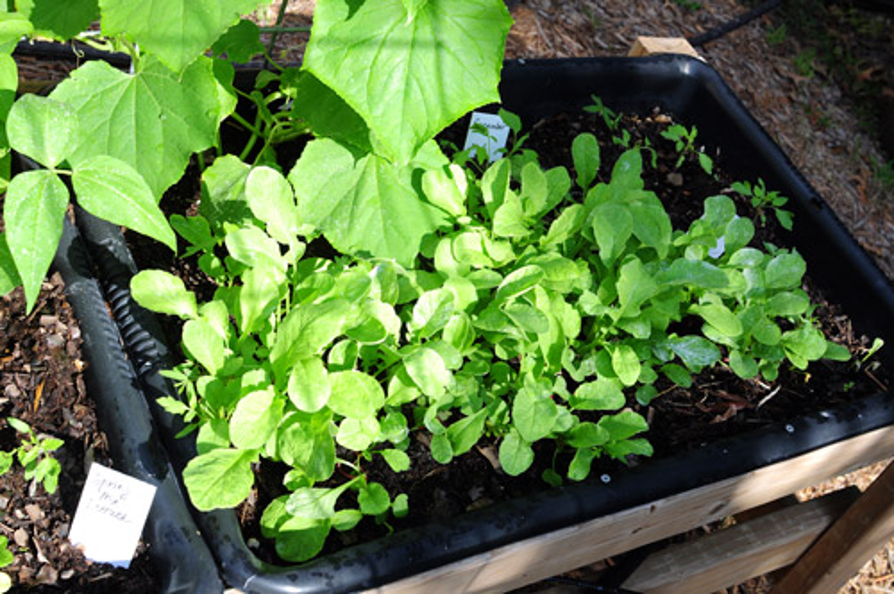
| the green seedling @ (766, 203)/the white plastic tag @ (111, 516) closer to camera | the white plastic tag |
| the point at (573, 104) to the white plastic tag @ (111, 516) straight line | 24.7 inches |
| the point at (363, 52) range from camera | 37.6 inches |
| the point at (687, 271) depth value | 41.5 inches |
| camera range to the point at (573, 104) | 52.3 inches |
| the point at (766, 165) depth (from camera) | 51.0 inches |
